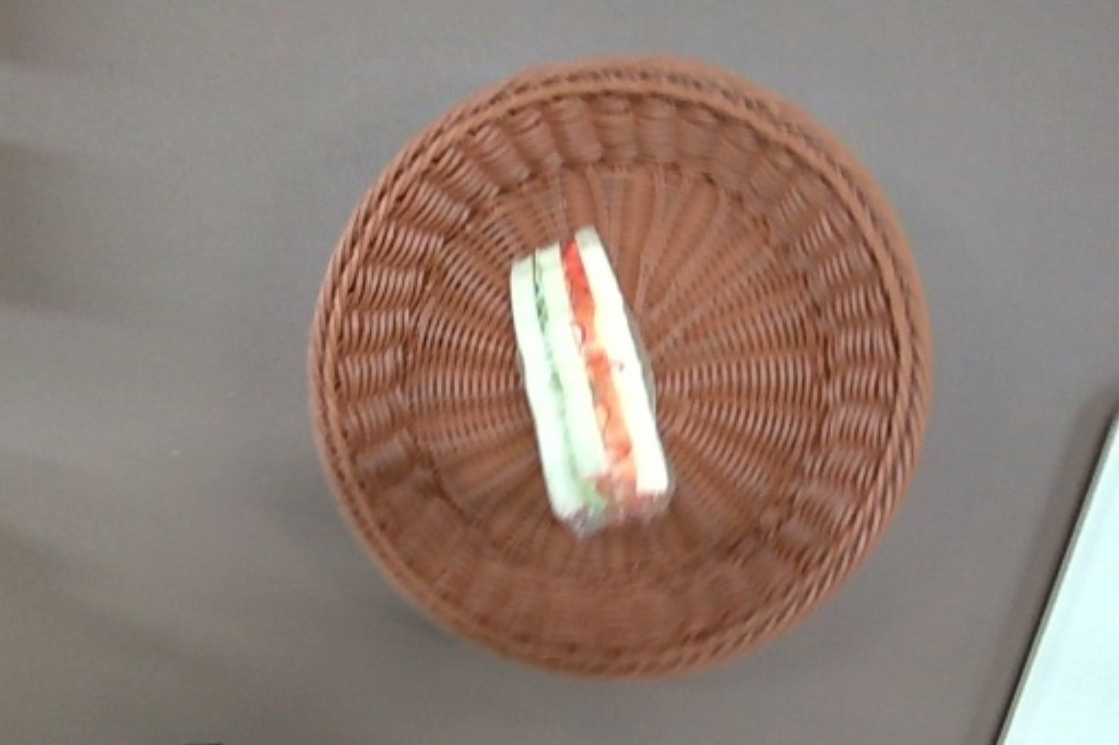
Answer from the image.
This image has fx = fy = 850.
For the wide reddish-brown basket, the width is 29 centimetres.
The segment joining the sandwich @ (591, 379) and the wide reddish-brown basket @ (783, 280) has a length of 13 centimetres.
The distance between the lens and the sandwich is 36 centimetres.
